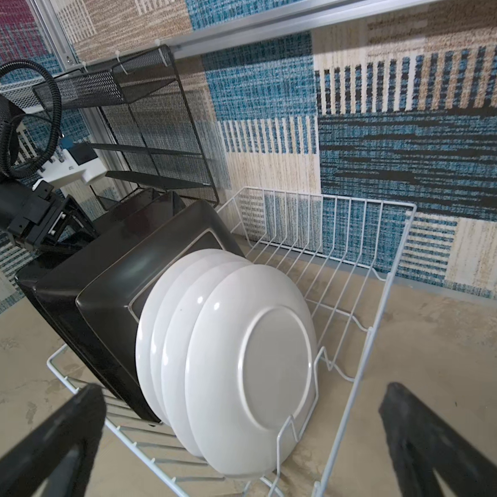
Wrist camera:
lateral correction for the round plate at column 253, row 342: right
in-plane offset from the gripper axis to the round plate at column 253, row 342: right by 1 centimetre and down by 12 centimetres
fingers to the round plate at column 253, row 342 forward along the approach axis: 14 centimetres
